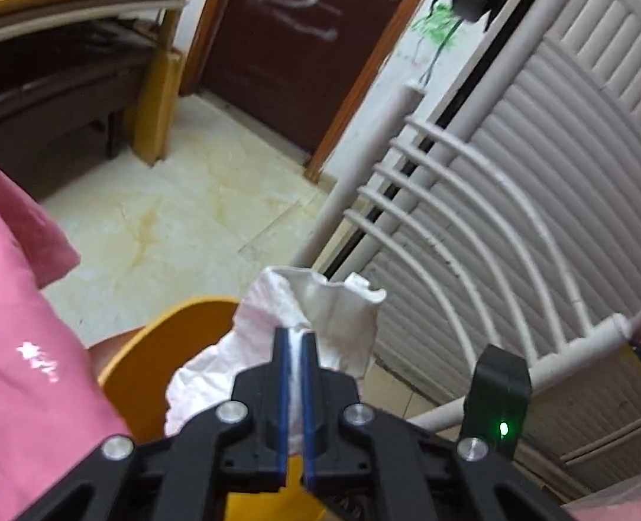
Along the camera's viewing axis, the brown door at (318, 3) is 1.270 m out.
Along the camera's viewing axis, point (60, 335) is 0.155 m out.
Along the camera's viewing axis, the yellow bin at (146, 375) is 0.301 m out.
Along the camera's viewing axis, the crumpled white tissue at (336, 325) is 0.135 m out.
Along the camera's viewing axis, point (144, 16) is 1.243 m out.
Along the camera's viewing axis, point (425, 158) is 0.382 m out.
